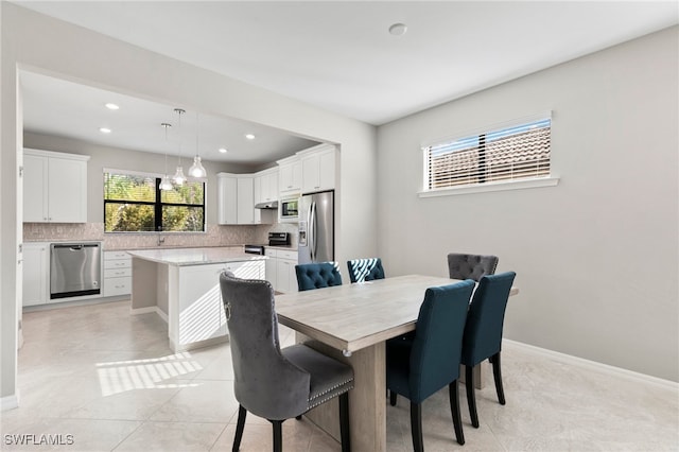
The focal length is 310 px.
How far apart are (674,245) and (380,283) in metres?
2.24

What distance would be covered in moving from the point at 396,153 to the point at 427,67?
1.50 meters

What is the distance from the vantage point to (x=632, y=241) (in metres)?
2.53

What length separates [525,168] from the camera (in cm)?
317

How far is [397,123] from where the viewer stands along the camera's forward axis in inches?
172

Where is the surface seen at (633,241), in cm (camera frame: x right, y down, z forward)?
(239, 12, 253)

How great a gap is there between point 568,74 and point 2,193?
453 centimetres

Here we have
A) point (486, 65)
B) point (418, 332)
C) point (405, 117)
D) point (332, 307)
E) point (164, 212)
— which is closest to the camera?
point (418, 332)

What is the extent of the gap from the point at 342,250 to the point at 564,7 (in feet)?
10.3

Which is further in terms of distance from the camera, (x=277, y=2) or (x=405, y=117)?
(x=405, y=117)

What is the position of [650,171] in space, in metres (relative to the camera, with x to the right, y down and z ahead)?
(2.46, -0.43, 2.46)

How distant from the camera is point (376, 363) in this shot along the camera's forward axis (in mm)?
1562

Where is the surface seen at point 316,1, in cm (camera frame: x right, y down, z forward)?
(-15, -151, 210)

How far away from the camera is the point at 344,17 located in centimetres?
226

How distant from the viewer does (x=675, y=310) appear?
2363 mm

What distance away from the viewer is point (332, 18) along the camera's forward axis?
2273 millimetres

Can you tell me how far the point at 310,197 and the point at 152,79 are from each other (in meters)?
2.52

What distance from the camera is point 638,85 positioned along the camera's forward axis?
251cm

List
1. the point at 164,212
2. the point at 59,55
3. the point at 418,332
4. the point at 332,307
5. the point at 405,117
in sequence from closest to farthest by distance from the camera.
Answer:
the point at 418,332, the point at 332,307, the point at 59,55, the point at 405,117, the point at 164,212

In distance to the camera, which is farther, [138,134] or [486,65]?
[138,134]

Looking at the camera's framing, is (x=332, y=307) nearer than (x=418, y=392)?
No

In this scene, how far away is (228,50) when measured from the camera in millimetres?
2645

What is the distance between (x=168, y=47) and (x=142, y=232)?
4.30 meters
